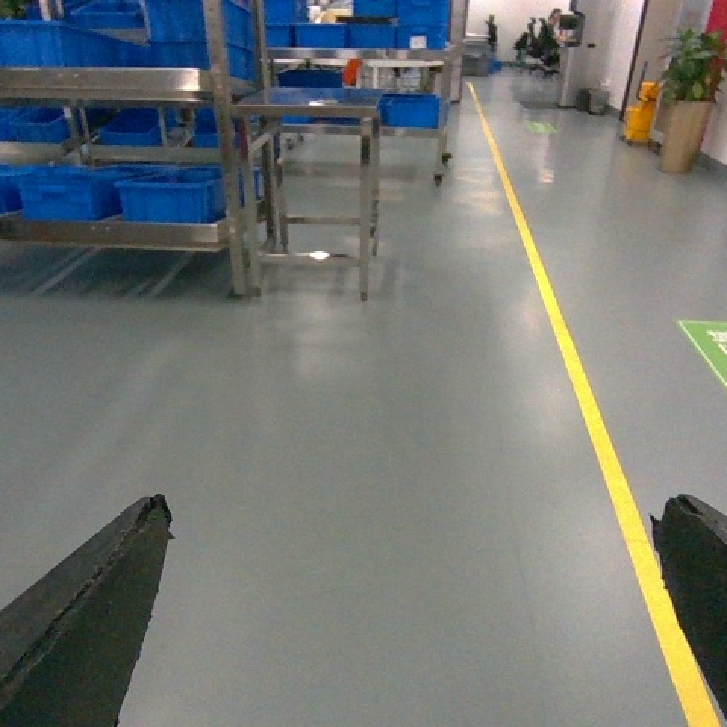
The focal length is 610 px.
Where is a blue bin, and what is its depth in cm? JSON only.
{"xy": [187, 196], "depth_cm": 231.3}
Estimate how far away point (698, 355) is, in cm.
222.4
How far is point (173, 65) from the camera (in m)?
2.51
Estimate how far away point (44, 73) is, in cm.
210.2
